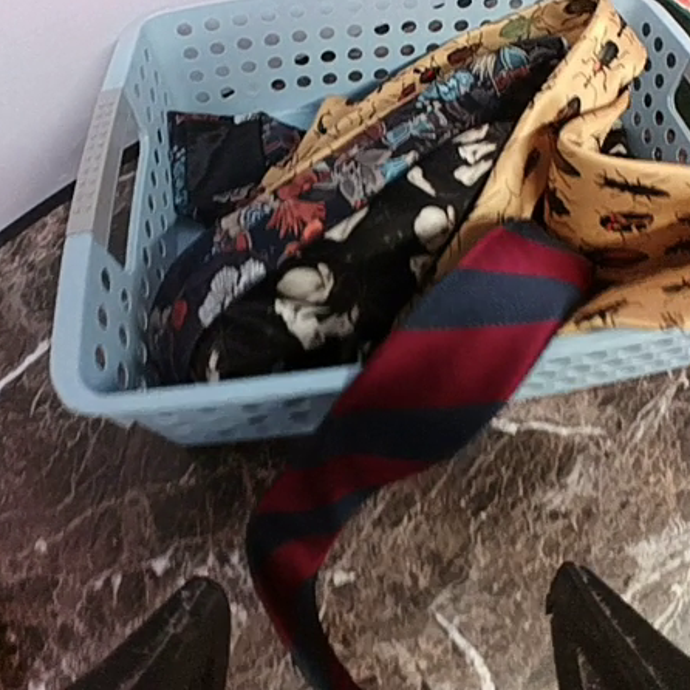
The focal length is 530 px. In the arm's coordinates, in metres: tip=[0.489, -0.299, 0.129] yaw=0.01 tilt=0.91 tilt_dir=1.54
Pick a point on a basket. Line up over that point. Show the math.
Basket: at (265, 51)
Spot straight below the gripper: (377, 592)
Error right in the picture ≈ -0.058 m
Error up in the picture ≈ 0.255 m
Picture right, in the arm's axes = (cos(yaw), sin(yaw)) = (cos(0.01), sin(0.01)) = (1.000, 0.010)
Picture up, in the arm's axes = (-sin(yaw), cos(yaw)) = (-0.010, 1.000)
Move = error right · picture right + error up · picture up = -0.058 · (1.000, 0.010) + 0.255 · (-0.010, 1.000) = (-0.061, 0.254) m
Target = tip + move = (0.489, -0.299) + (-0.061, 0.254) = (0.428, -0.045) m
Length of the move = √((-0.061)² + 0.254²) = 0.261 m
Lined up already (within 0.02 m)? 0.261 ≥ 0.02, so no
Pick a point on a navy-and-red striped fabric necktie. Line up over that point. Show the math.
Navy-and-red striped fabric necktie: at (441, 376)
Spot straight below the gripper: (377, 592)
Error right in the picture ≈ 0.016 m
Error up in the picture ≈ 0.057 m
Picture right, in the arm's axes = (cos(yaw), sin(yaw)) = (cos(0.01), sin(0.01)) = (1.000, 0.010)
Picture up, in the arm's axes = (-sin(yaw), cos(yaw)) = (-0.010, 1.000)
Move = error right · picture right + error up · picture up = 0.016 · (1.000, 0.010) + 0.057 · (-0.010, 1.000) = (0.015, 0.057) m
Target = tip + move = (0.489, -0.299) + (0.015, 0.057) = (0.504, -0.242) m
Length of the move = √(0.015² + 0.057²) = 0.059 m
Lined up already (within 0.02 m)? 0.059 ≥ 0.02, so no
